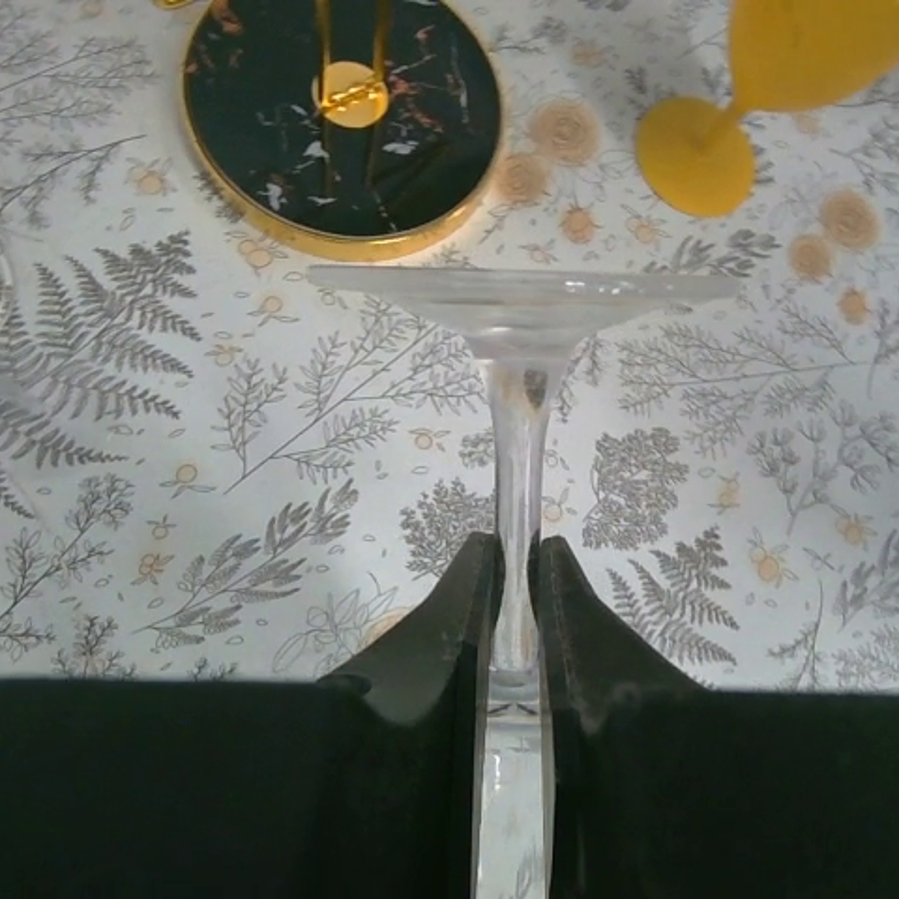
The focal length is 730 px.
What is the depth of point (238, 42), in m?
0.342
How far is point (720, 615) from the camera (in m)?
0.376
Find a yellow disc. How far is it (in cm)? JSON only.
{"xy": [703, 182], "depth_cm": 41.5}
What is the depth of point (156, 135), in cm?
34.5
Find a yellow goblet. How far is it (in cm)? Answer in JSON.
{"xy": [804, 55], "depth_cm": 29.1}
